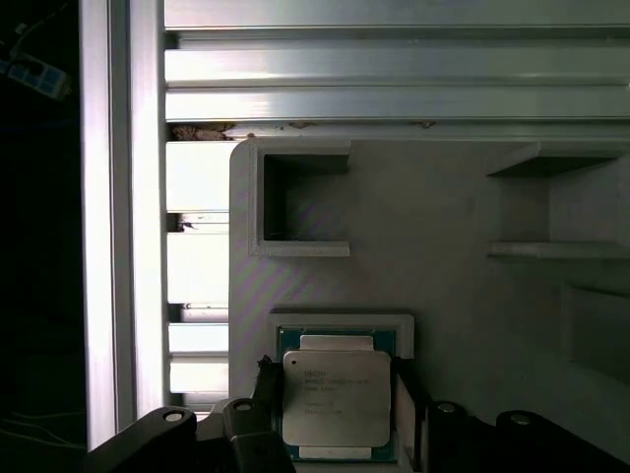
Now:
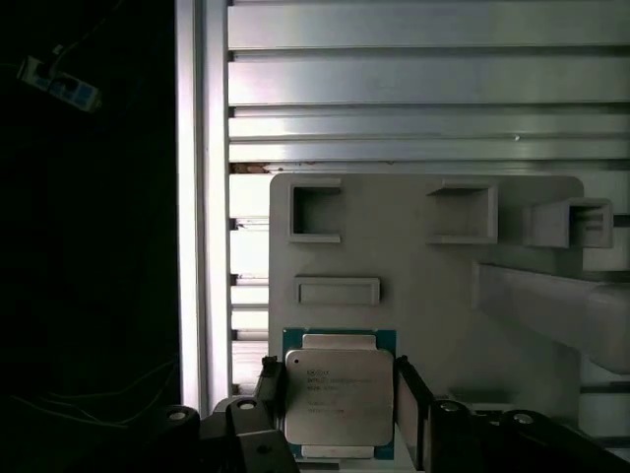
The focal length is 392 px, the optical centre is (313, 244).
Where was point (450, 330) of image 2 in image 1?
[527, 397]
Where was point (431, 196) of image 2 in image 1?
[495, 177]
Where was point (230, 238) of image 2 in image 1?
[168, 245]
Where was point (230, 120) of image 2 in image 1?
[167, 54]
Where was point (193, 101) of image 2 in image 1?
[106, 23]
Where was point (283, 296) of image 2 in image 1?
[252, 342]
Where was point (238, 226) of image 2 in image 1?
[184, 225]
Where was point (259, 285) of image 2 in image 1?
[213, 321]
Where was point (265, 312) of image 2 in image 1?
[224, 367]
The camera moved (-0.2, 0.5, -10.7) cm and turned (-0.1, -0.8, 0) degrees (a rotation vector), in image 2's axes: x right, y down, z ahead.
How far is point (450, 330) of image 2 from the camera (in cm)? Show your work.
Match in image 1: (527, 397)
Lens distortion: small
Without the rotation = (527, 397) rotated by (0.1, 0.8, 0) degrees = (534, 397)
Shift in x = 534 - 450 = 84 px
Pixels from centre = 534 - 313 = 221 px
Depth = (focal length · move right - pixels from centre · move ahead) / shift = (392 · (-0.2) - 221 · (-10.7)) / 84 = (-78.4 - (-2364.7)) / 84 = 2286.3 / 84 = 27.2 cm
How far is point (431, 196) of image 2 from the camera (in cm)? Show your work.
Match in image 1: (495, 177)
Lens distortion: small
Without the rotation = (495, 177) rotated by (0.1, 0.8, 0) degrees = (502, 176)
Shift in x = 502 - 431 = 71 px
Pixels from centre = 502 - 313 = 189 px
Depth = (focal length · move right - pixels from centre · move ahead) / shift = (392 · (-0.2) - 189 · (-10.7)) / 71 = (-78.4 - (-2022.3)) / 71 = 1943.9 / 71 = 27.4 cm
